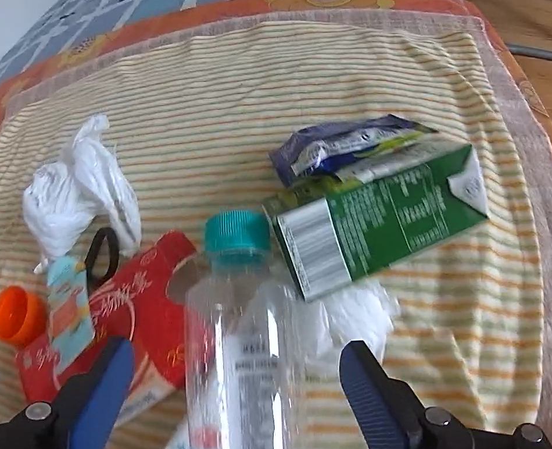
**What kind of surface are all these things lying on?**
A striped cloth

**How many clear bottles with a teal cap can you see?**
There is one clear bottle with a teal cap.

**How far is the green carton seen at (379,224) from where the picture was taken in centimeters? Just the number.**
16.0

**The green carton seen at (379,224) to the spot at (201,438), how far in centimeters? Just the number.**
14.0

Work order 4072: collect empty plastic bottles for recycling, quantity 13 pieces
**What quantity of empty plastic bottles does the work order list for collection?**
The work order lists 13 pieces.

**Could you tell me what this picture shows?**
A clear plastic bottle, a green carton, a red packet, crumpled white material and other small items lie on a striped cloth, with dark gripper fingers at the bottom edge.

